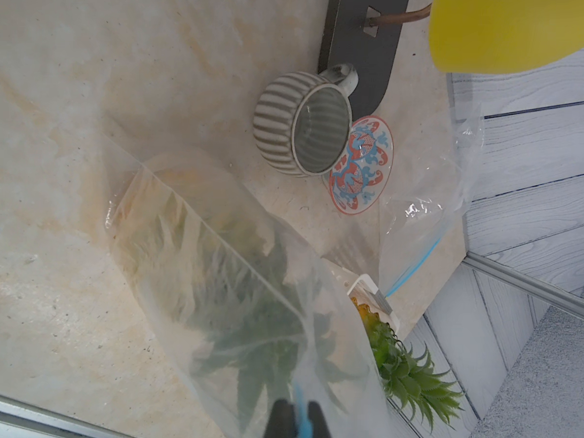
Swinging the camera right or left would put the pineapple closer to the centre of view. Which is it? Return JSON. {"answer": "right"}
Suppose the striped mug gets carried past the pineapple to its far side. Would it go left or right across the image? Return JSON. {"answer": "right"}
